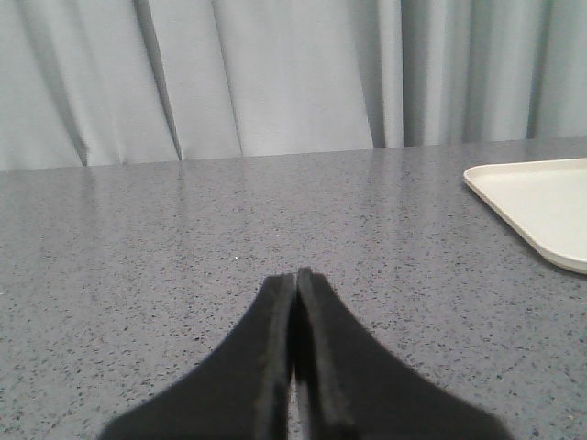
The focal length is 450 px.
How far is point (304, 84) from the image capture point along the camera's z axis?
2.015 feet

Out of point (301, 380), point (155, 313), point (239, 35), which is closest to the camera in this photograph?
point (301, 380)

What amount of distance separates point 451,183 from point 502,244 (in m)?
0.15

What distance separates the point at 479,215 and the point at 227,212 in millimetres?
235

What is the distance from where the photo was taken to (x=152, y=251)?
0.38 m

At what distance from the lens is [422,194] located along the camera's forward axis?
45.5 cm

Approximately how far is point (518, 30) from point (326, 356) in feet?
2.07

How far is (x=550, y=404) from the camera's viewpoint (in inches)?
7.93

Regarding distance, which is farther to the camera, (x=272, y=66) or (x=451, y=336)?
(x=272, y=66)

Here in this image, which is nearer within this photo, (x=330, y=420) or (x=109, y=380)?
(x=330, y=420)

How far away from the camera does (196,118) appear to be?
622 mm

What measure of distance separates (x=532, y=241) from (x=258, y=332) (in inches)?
11.51

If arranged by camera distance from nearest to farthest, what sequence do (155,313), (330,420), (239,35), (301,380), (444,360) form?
(330,420) → (301,380) → (444,360) → (155,313) → (239,35)

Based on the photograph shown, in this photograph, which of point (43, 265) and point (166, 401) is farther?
point (43, 265)

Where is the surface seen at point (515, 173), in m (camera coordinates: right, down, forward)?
(0.236, -0.028, 0.482)

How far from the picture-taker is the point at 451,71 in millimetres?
625

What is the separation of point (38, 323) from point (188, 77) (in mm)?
392

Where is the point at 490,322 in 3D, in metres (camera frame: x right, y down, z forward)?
(0.112, 0.070, 0.258)

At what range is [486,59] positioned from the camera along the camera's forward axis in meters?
0.62

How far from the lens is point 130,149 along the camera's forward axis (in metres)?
0.64

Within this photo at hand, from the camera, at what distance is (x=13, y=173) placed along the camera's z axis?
0.65m

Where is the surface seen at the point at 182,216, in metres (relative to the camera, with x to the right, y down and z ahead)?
(-0.111, 0.017, 0.446)

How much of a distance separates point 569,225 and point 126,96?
0.54m
